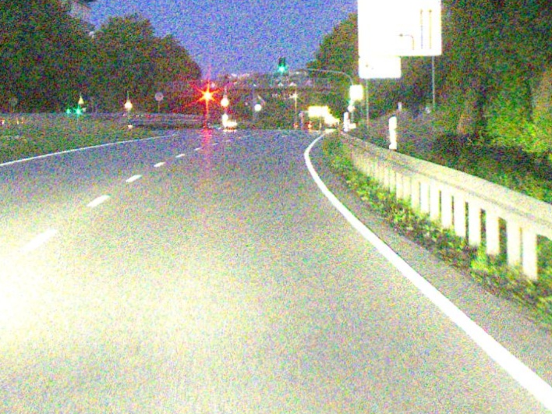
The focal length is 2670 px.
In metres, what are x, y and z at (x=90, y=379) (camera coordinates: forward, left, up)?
(14.35, 1.00, -0.92)

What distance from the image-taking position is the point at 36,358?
1544cm

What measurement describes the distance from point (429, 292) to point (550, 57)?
25.6m

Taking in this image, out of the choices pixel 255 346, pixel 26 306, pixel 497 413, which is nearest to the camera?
pixel 497 413

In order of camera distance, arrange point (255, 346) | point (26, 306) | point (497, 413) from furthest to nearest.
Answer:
point (26, 306), point (255, 346), point (497, 413)

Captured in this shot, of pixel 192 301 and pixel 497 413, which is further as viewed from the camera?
pixel 192 301

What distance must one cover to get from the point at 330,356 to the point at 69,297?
4758mm

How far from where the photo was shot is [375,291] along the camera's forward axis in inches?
817

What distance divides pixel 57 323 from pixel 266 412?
197 inches

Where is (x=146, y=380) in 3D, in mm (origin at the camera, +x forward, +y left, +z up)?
(14318, 697, -919)

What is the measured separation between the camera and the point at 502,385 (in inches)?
557

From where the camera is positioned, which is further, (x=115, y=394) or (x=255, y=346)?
(x=255, y=346)

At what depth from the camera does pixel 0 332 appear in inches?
669

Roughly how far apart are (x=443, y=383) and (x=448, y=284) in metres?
7.46

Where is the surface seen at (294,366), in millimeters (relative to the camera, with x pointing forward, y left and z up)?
(15058, -101, -887)

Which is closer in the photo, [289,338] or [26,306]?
[289,338]

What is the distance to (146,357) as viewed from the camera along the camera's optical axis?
15488 millimetres

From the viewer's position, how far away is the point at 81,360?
15.2 meters

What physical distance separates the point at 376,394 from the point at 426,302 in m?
6.06

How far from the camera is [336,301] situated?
1962cm

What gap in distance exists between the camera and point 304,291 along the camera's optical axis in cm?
2088

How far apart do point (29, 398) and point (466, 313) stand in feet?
19.7

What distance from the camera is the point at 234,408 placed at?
13.0 metres
